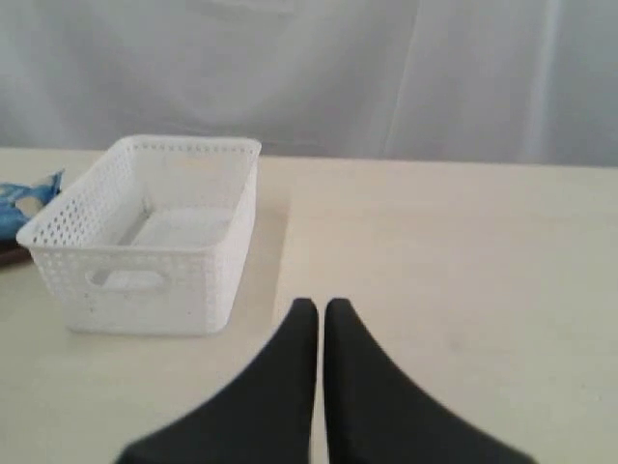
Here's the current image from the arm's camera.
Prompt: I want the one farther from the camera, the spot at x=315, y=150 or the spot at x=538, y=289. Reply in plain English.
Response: Comparing how far the spot at x=315, y=150 and the spot at x=538, y=289 are from the camera, the farther is the spot at x=315, y=150.

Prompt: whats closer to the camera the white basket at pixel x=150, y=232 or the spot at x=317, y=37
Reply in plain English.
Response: Weighing the white basket at pixel x=150, y=232 against the spot at x=317, y=37 for camera distance, the nearer is the white basket at pixel x=150, y=232.

